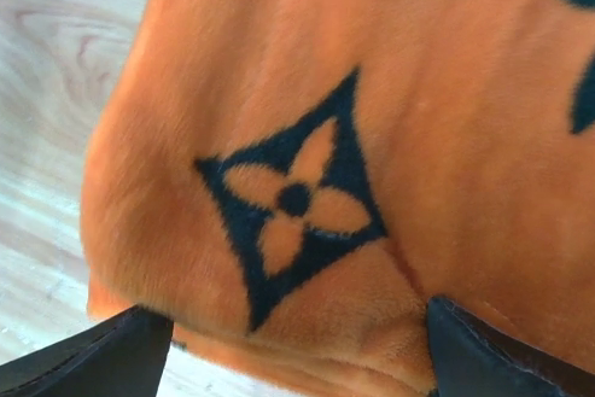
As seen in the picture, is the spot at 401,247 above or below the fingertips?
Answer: Above.
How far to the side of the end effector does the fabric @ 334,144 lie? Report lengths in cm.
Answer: Right: 1.1 cm.
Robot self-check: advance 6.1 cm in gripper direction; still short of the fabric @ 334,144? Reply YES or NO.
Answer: NO.
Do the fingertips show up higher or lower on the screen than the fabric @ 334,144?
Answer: Lower.
